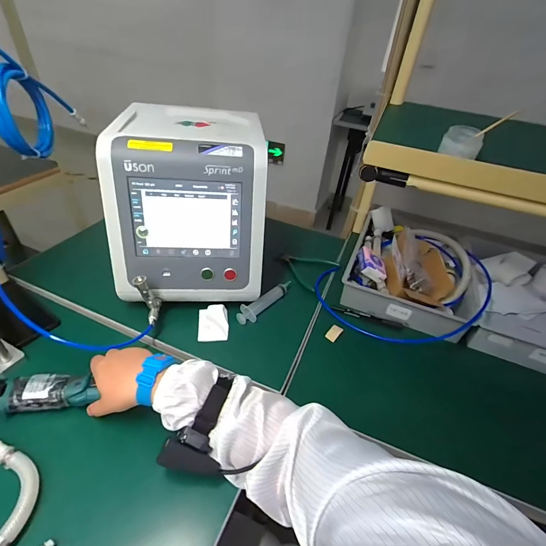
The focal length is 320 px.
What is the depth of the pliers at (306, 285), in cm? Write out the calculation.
Edge pixels: (281, 258), (339, 265)
True span parallel to the image plane ≈ 13.4 cm
Span in pixels = √((339 - 281)² + (265 - 258)²) = 58 px
Distance from the camera = focal length × true span / span in pixels = 320 × 13.4 / 58 = 73.9 cm
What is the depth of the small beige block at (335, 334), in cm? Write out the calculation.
Edge pixels: (339, 326), (328, 340)
True span parallel to the image plane ≈ 3.4 cm
Span in pixels = √((339 - 328)² + (340 - 326)²) = 18 px
Distance from the camera = focal length × true span / span in pixels = 320 × 3.4 / 18 = 60.4 cm
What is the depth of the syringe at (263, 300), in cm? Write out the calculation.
Edge pixels: (236, 318), (287, 290)
True span parallel to the image plane ≈ 11.6 cm
Span in pixels = √((287 - 236)² + (318 - 290)²) = 58 px
Distance from the camera = focal length × true span / span in pixels = 320 × 11.6 / 58 = 64.0 cm
